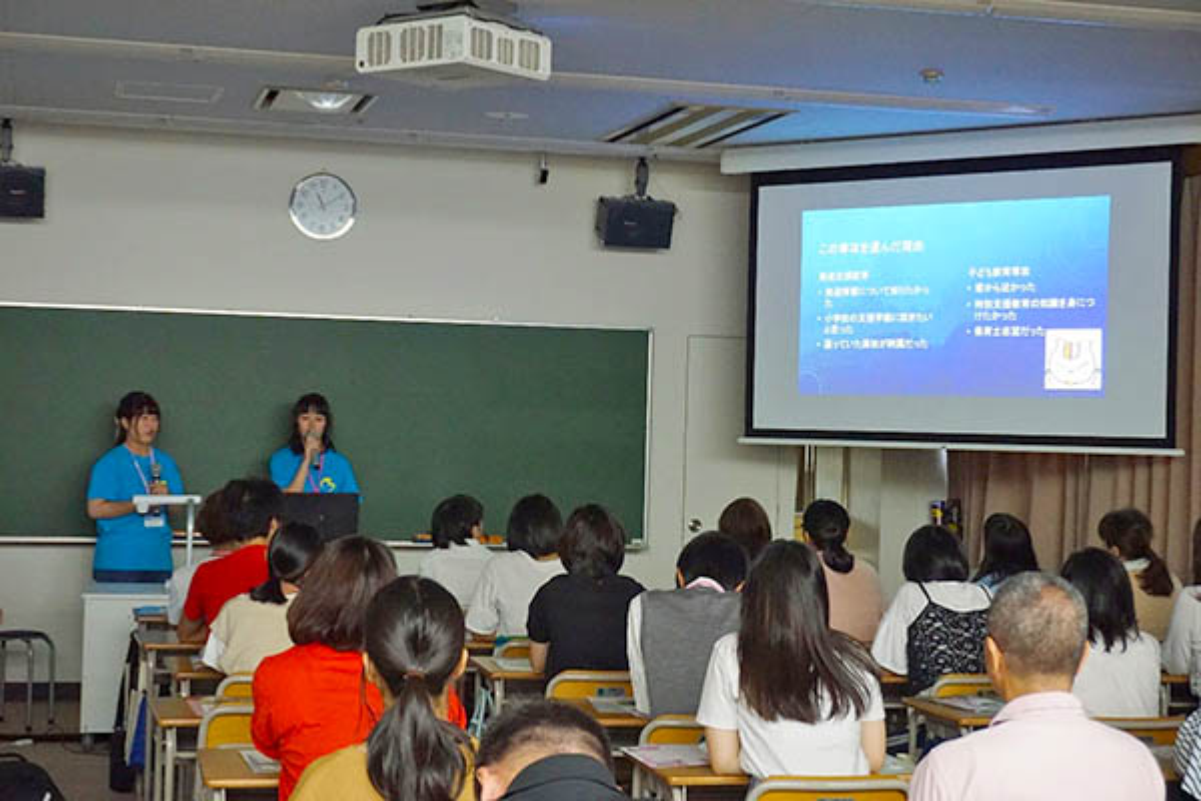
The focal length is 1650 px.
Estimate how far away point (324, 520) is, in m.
7.055
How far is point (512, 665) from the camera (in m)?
5.758
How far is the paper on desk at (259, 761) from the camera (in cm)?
389.1
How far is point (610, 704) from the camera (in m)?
5.051
